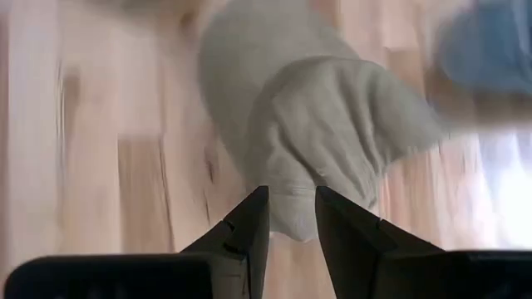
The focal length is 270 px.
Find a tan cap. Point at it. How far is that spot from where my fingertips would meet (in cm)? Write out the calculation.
Where the fingertips would meet: pixel (297, 196), depth: about 10.9 cm
Tan cap: pixel (320, 132), depth: about 20.6 cm
Forward = object depth - fingertip depth = 20.6 - 10.9 = 9.7 cm
Right of the fingertips: about 2.7 cm
Down from the fingertips: about -3.2 cm
Distance = sqrt(forward^2 + right^2 + down^2) = sqrt(9.7^2 + 2.7^2 + (-3.2)^2) = 10.6 cm
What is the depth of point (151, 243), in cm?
23.2
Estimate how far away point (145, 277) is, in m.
0.035
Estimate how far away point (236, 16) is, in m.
0.262
